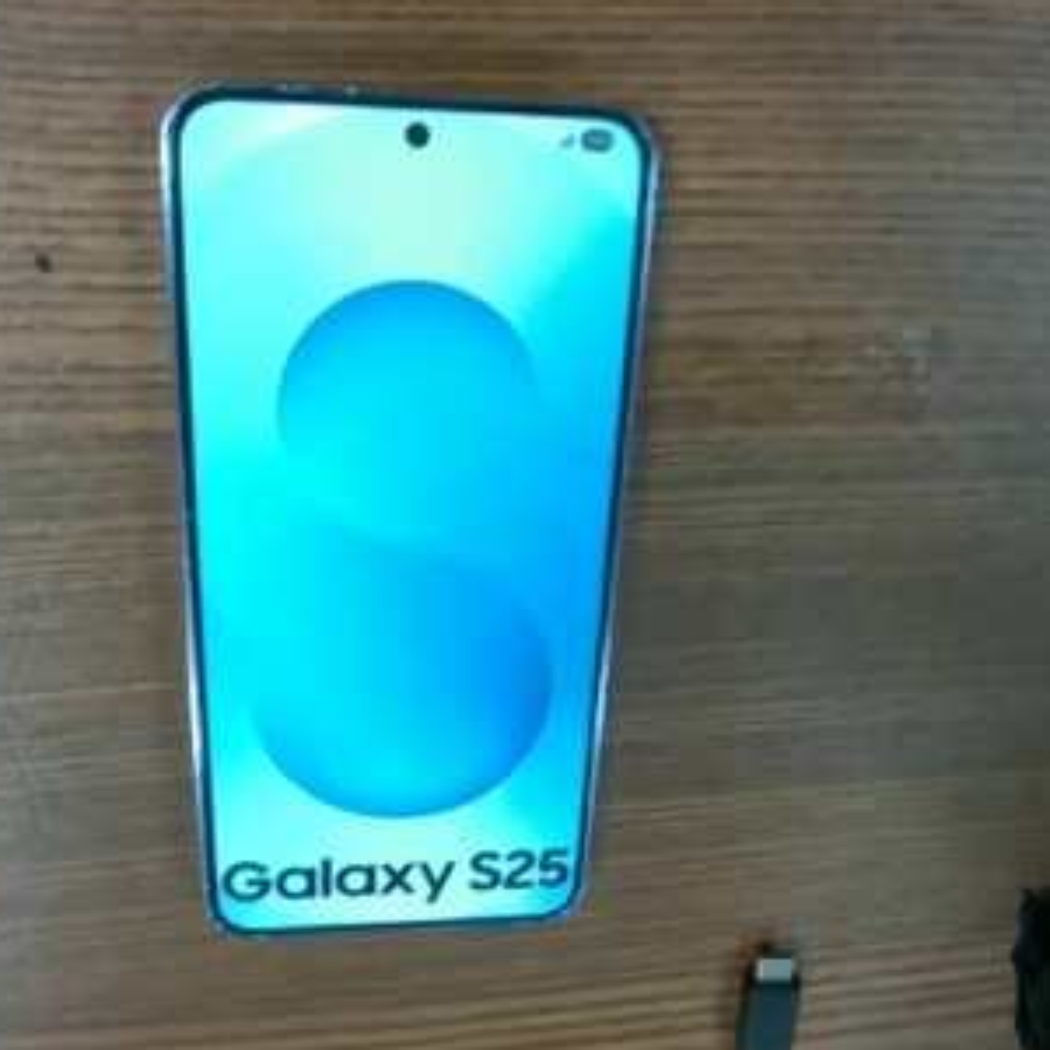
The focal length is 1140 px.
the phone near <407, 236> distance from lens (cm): 16.7
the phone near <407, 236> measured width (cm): 6.9
